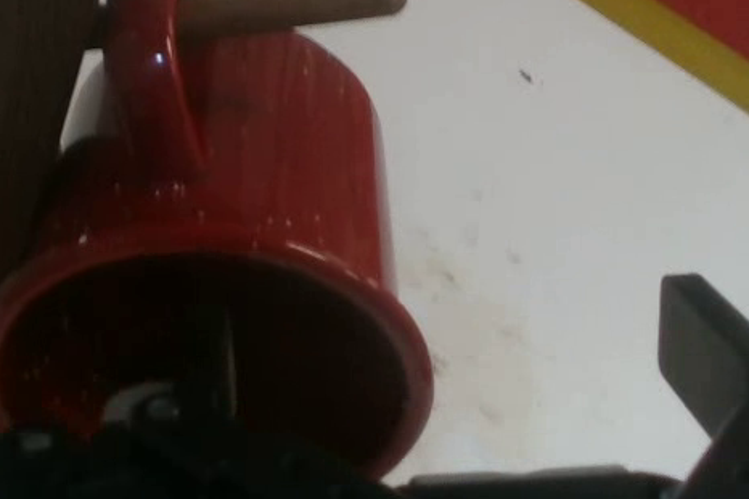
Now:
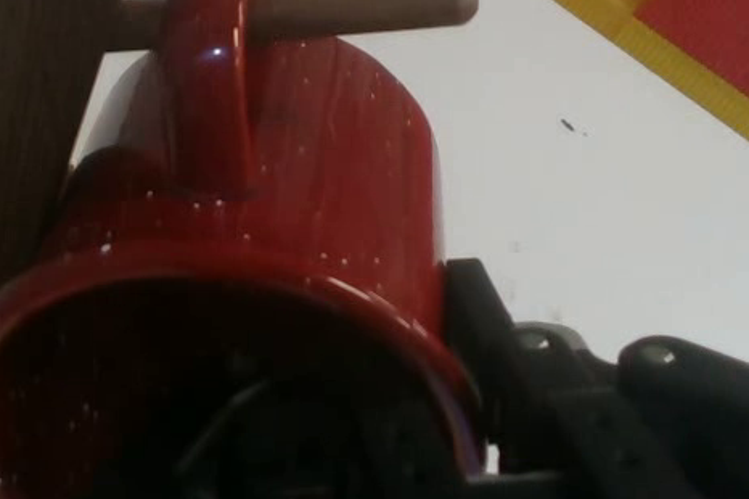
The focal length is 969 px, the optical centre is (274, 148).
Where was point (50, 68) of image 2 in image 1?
[38, 68]
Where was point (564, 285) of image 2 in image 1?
[524, 229]
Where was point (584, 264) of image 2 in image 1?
[542, 208]
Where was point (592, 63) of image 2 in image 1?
[550, 15]
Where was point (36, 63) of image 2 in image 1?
[25, 65]
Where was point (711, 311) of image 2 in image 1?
[662, 245]
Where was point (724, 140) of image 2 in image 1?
[676, 83]
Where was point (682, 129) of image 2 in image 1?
[636, 74]
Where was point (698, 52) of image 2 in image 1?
out of view
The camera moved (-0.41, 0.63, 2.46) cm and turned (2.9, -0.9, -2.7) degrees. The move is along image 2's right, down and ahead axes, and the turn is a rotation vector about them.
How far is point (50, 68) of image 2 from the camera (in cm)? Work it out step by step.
In image 1: (38, 68)
Lens distortion: small
Corrected for the turn = (38, 68) rotated by (-2.9, 0.9, 2.7) degrees = (58, 107)
Parallax in y = 107 - 68 = 39 px
Pixels from centre = 107 - 148 = -41 px
Depth = (focal length * move down - pixels from centre * move ahead) / parallax = (969 * 0.63 - (-41) * 2.46) / 39 = (610.47 - (-100.86)) / 39 = 711.33 / 39 = 18.2 cm
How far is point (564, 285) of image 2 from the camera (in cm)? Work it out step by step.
In image 1: (524, 229)
Lens distortion: small
Corrected for the turn = (524, 229) rotated by (-2.9, 0.9, 2.7) degrees = (537, 291)
Parallax in x = 537 - 564 = -27 px
Pixels from centre = 537 - 274 = 263 px
Depth = (focal length * move right - pixels from centre * move ahead) / parallax = (969 * (-0.41) - 263 * 2.46) / (-27) = (-397.29 - 646.98) / (-27) = -1044.27 / (-27) = 38.7 cm
